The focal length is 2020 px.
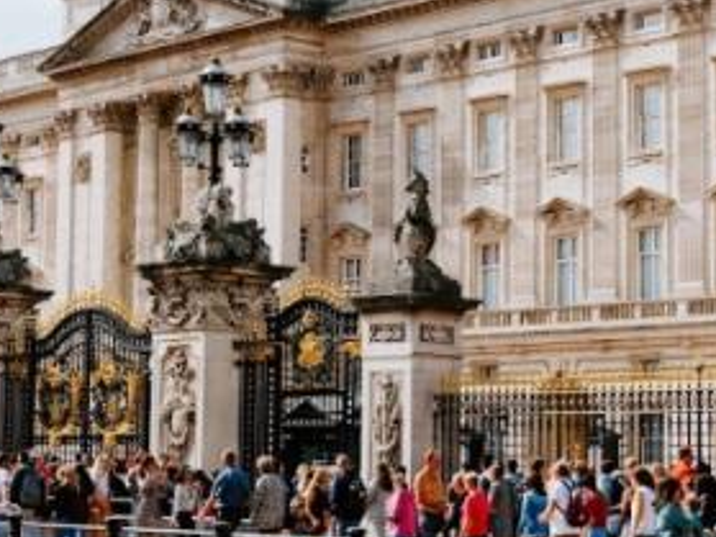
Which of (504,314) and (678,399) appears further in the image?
(504,314)

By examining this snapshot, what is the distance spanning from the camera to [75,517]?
25.2 m

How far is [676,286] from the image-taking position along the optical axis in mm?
55884

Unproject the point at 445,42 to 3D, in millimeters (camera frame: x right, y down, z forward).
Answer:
(2645, -6878, 61834)

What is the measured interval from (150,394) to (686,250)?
29.5m

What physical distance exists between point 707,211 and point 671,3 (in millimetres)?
5857

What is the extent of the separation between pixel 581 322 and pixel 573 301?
208cm

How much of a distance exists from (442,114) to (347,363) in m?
35.3

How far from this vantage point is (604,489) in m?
26.1

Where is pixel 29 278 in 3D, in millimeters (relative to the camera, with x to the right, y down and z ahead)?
(-5202, 162, 31790)

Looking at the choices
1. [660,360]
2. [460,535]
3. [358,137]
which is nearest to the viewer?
[460,535]

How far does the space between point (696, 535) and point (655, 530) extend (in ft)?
4.15

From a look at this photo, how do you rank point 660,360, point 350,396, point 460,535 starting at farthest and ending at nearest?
point 660,360, point 350,396, point 460,535

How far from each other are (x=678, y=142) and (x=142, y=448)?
30.0 meters

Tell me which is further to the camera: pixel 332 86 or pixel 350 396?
pixel 332 86

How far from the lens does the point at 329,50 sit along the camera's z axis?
6514 centimetres

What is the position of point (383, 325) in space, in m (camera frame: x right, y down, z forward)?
(0.33, 0.72, 25.95)

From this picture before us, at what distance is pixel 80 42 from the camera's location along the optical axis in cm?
7116

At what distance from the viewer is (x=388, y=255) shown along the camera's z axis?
62.4 meters

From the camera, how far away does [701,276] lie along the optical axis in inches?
2176

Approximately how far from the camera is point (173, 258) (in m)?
27.5

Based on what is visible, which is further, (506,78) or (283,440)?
(506,78)

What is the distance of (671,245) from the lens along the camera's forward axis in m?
56.3
